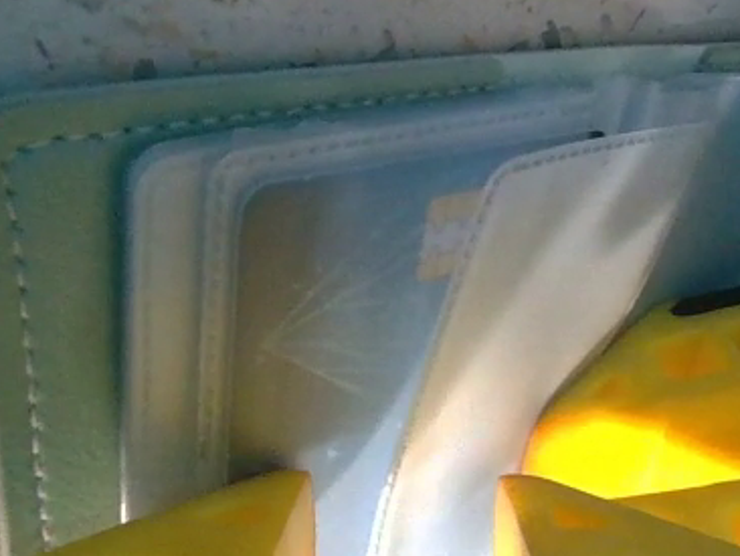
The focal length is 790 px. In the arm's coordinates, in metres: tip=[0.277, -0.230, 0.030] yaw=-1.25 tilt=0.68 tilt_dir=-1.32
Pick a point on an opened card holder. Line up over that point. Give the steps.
Opened card holder: at (69, 290)
Where the gripper would land: (353, 466)
Error right in the image ≈ -0.028 m
Error up in the image ≈ 0.038 m
Image right, in the arm's axes = (cos(yaw), sin(yaw)) = (cos(-1.25), sin(-1.25)) = (0.315, -0.949)
Image up, in the arm's axes = (-sin(yaw), cos(yaw)) = (0.949, 0.315)
Move = error right × image right + error up × image up = -0.028 × (0.315, -0.949) + 0.038 × (0.949, 0.315) = (0.027, 0.039) m
Goal = tip + move = (0.277, -0.230) + (0.027, 0.039) = (0.304, -0.191) m
Distance to move = √(0.027² + 0.039²) = 0.047 m
Lined up already (within 0.02 m)? 0.047 ≥ 0.02, so no
